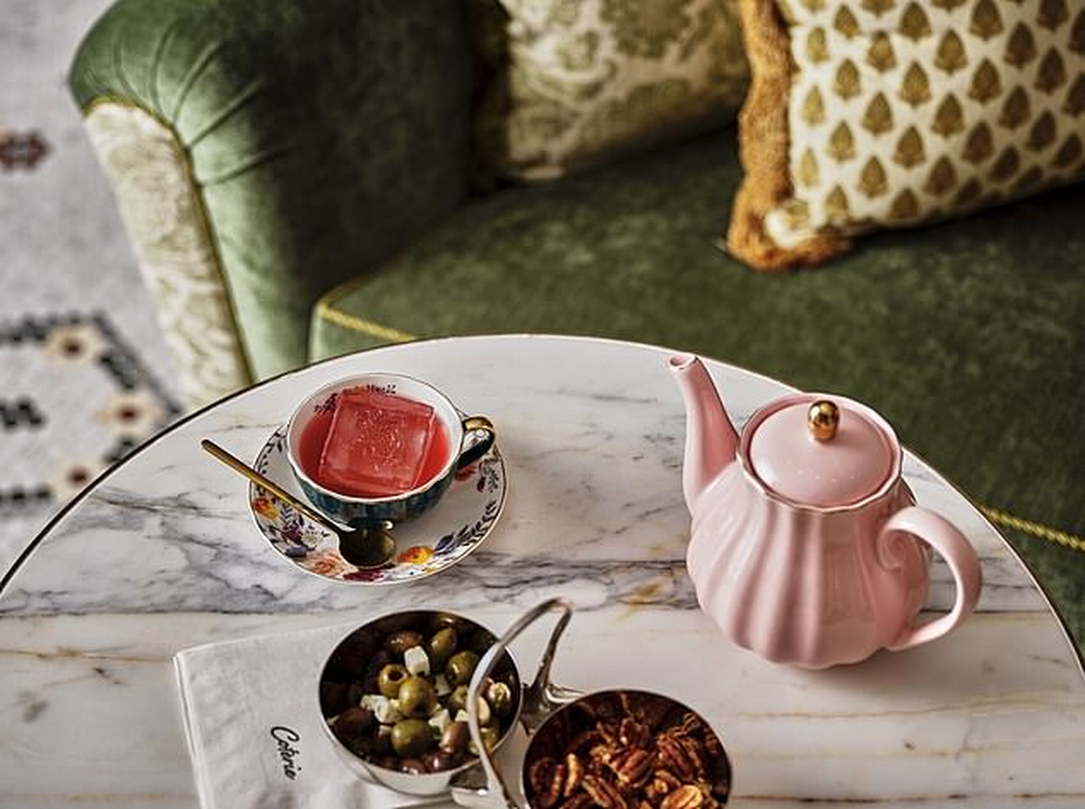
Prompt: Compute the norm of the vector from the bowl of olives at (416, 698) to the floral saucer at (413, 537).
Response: 17 centimetres

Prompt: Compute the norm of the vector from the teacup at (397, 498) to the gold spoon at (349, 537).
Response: 4 centimetres

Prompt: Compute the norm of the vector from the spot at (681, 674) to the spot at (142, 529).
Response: 34 centimetres

